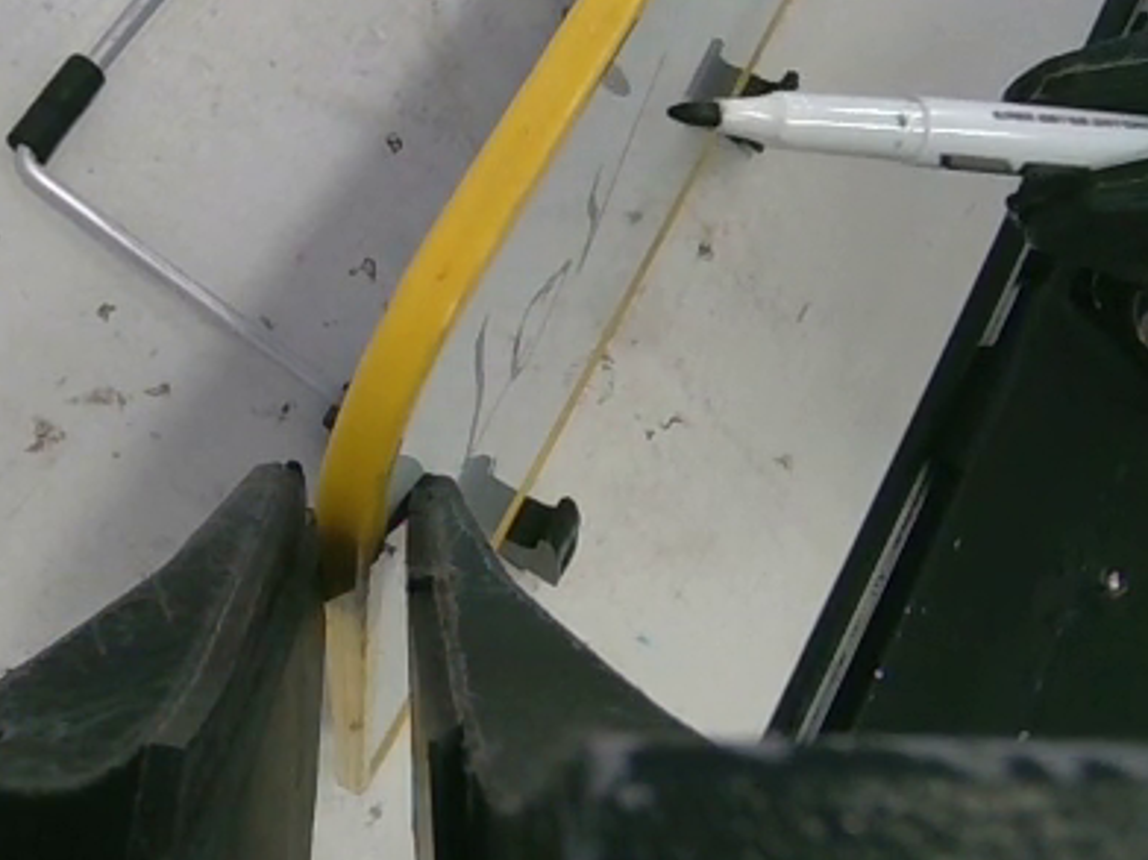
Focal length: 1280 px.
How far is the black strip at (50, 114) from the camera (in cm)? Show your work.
True size ≈ 2.7 cm
Opposite edges: (26, 148), (93, 59)
Size in the image = sqrt((93 - 26)^2 + (148 - 59)^2) = 111 px
Depth = focal length * true size / size in the image = 1280 * 2.7 / 111 = 31.1 cm
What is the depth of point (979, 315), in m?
0.45
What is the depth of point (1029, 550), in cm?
43.3
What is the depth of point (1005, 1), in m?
0.48
